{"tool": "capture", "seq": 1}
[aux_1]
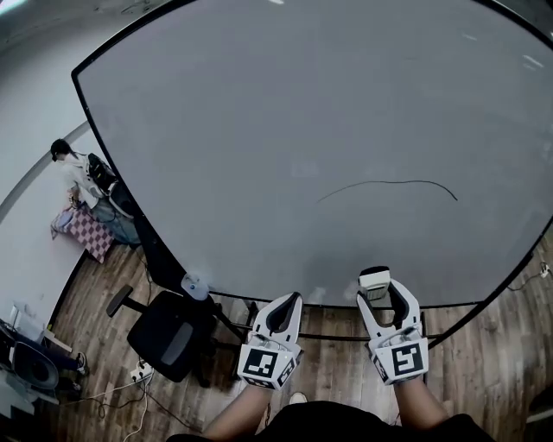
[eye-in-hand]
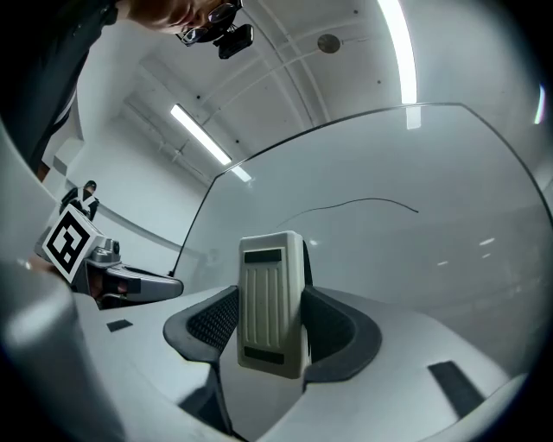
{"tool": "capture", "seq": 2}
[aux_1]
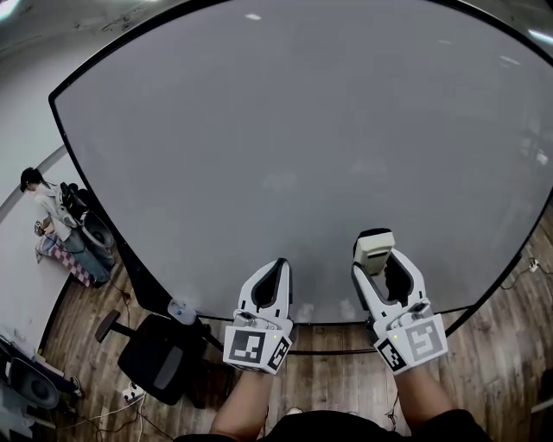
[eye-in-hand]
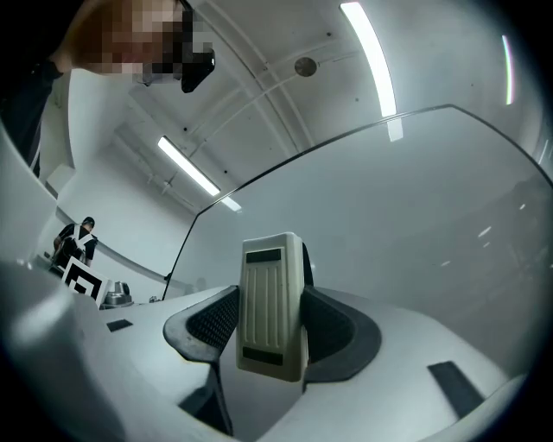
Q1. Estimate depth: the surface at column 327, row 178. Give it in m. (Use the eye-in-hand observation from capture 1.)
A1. 0.32

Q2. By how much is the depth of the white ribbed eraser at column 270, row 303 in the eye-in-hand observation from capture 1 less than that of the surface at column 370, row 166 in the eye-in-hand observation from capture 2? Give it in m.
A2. 0.17

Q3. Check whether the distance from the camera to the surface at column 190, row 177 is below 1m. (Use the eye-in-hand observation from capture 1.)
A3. no

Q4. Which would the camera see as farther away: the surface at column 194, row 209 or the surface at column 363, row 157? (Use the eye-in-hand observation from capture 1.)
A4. surface at column 194, row 209

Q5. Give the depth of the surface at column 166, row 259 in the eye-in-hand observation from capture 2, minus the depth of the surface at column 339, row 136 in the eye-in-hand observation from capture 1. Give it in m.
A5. 1.99

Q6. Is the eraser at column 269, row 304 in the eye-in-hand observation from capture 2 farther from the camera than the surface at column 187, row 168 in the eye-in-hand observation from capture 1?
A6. no

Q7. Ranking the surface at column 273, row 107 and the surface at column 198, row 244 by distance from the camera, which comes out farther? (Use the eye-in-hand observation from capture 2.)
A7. surface at column 273, row 107

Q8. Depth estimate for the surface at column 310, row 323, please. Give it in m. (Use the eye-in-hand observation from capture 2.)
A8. 0.07

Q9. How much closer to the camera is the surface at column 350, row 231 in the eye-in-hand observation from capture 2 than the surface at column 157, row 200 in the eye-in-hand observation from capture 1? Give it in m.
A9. 2.05

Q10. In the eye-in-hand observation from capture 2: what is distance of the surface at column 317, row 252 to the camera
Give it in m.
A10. 0.23

